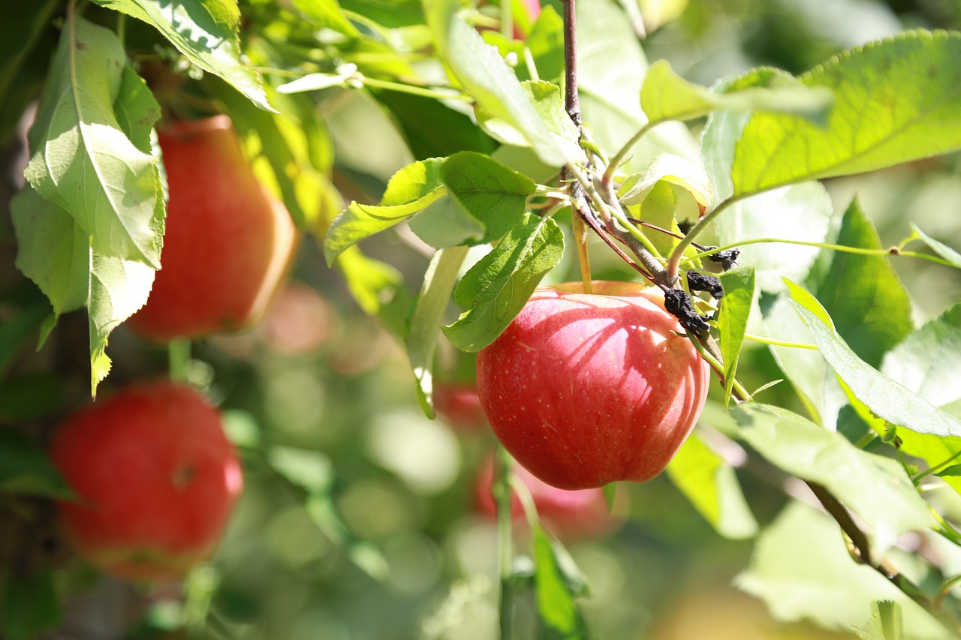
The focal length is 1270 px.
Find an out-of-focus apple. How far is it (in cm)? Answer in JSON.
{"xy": [215, 236], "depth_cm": 44.3}
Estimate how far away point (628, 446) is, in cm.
33.0
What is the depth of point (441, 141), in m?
0.421
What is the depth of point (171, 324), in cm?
45.8
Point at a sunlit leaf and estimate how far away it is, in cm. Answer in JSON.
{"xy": [99, 145], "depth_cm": 32.6}
